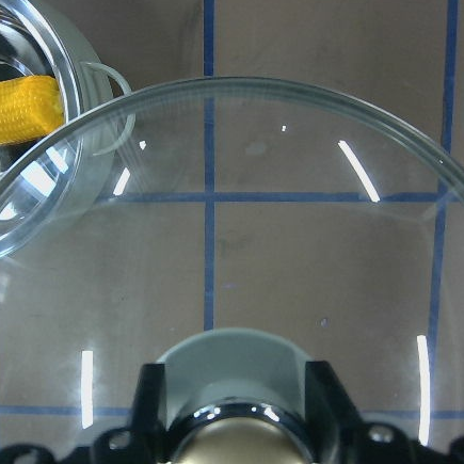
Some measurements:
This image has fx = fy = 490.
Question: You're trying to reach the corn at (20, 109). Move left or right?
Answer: left

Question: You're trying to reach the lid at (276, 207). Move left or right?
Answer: right

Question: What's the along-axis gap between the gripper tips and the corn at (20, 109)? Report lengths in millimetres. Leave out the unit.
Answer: 260

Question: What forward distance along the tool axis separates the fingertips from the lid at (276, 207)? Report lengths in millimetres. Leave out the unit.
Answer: 350

